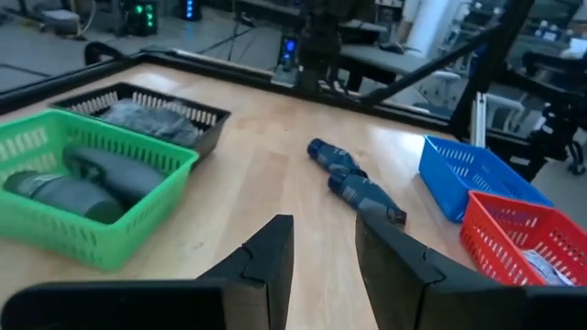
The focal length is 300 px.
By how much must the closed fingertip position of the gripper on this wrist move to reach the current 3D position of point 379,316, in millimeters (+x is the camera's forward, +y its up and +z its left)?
(-26, -23, -14)

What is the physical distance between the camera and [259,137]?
1.491 ft

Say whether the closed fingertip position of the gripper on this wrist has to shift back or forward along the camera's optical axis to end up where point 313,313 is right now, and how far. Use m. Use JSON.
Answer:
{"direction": "forward", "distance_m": 0.112}

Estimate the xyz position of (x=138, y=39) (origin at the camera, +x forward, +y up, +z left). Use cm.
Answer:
(350.7, 152.9, 188.1)

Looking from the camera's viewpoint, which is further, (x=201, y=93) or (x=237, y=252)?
(x=201, y=93)

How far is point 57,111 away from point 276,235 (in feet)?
0.975

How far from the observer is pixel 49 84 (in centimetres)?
40.5

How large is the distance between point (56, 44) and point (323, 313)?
386.6cm

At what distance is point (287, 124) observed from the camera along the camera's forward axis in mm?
522

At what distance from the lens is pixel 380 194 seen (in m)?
0.330

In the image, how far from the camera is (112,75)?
0.531 metres

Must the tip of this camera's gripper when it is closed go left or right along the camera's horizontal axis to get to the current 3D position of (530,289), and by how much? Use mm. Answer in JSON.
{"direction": "right", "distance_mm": 19}

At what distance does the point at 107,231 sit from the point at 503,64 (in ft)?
2.374

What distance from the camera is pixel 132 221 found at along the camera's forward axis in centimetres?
19.9

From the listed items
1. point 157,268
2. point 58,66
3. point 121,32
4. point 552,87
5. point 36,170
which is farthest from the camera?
point 121,32

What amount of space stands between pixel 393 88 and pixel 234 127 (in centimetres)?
40.4

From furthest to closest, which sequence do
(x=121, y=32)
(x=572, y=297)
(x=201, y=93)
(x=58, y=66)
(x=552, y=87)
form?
(x=121, y=32), (x=58, y=66), (x=552, y=87), (x=201, y=93), (x=572, y=297)

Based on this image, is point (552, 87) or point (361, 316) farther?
point (552, 87)

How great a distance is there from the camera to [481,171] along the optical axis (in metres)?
0.454

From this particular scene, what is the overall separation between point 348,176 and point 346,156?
0.050 m

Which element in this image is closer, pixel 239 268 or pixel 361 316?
pixel 239 268

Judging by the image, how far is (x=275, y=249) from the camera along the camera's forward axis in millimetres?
73

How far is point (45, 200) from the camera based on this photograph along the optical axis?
206mm

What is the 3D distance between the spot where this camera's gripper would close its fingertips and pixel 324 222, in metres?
0.209

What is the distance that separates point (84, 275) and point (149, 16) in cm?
418.9

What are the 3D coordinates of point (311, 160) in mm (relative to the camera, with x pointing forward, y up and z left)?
(423, 10, -22)

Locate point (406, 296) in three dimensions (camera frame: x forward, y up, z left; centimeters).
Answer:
(6.7, -2.9, -2.5)
